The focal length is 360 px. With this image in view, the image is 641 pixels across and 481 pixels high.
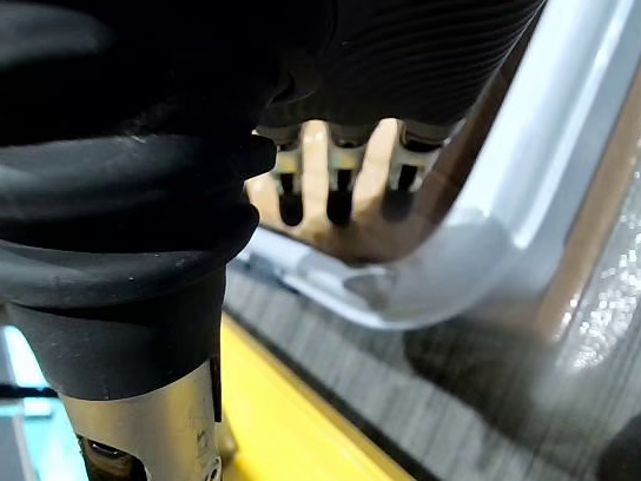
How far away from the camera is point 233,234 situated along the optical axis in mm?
65

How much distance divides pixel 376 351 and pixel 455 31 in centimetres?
64.6

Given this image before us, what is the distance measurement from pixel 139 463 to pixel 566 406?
0.591m

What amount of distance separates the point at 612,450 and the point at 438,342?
0.807 ft

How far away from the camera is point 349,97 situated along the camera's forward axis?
0.310ft

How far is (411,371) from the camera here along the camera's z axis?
0.620 metres

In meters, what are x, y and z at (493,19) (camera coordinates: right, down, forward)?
(0.032, -0.042, 0.072)

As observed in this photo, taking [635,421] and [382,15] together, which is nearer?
[382,15]

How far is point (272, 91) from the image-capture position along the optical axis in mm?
66

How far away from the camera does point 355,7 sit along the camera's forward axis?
0.068 m

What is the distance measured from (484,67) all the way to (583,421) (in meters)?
0.574

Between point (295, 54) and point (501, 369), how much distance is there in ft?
1.971

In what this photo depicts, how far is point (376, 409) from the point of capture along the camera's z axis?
0.637 metres

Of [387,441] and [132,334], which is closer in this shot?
[132,334]

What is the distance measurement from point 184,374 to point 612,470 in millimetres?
609

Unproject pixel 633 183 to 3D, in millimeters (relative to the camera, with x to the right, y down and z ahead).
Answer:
(423, -76, 518)

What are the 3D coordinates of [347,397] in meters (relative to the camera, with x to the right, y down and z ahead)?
(0.050, 0.304, 0.677)

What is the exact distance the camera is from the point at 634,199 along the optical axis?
514 mm

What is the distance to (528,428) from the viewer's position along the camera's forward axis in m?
0.512

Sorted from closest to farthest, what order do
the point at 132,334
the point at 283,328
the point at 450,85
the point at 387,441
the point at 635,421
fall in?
the point at 132,334
the point at 450,85
the point at 635,421
the point at 387,441
the point at 283,328

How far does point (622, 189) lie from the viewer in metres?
0.486

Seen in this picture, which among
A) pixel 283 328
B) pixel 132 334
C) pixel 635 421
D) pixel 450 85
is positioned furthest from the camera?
pixel 283 328

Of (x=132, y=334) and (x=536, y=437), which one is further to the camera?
(x=536, y=437)
